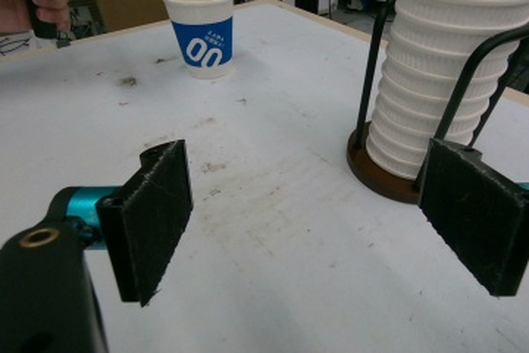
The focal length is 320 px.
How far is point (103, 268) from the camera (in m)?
0.210
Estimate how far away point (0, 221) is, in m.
0.241
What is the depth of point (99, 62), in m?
0.446
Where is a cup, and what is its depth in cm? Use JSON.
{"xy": [202, 18], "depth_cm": 35.2}
